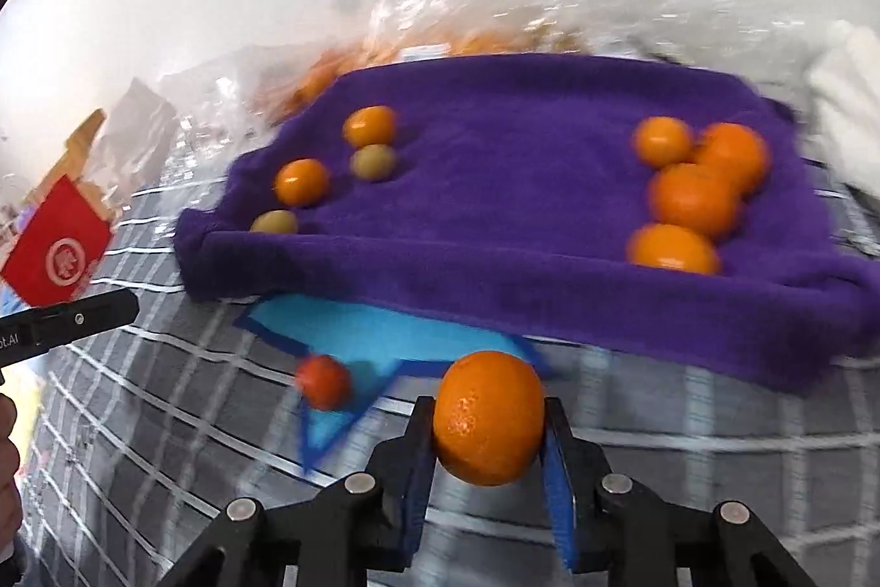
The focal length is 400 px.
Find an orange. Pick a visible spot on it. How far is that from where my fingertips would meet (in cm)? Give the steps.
Where the fingertips would meet: at (491, 418), depth: about 12.9 cm
Orange: at (488, 415), depth: about 9.7 cm
Ahead = object depth - fingertip depth = 9.7 - 12.9 = -3.2 cm
Right of the fingertips: about -0.1 cm
Down from the fingertips: about -1.0 cm
Distance = sqrt(ahead^2 + right^2 + down^2) = sqrt((-3.2)^2 + (-0.1)^2 + (-1.0)^2) = 3.4 cm
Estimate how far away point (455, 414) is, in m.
0.099
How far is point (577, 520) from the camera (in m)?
0.068
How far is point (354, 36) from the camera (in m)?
0.337
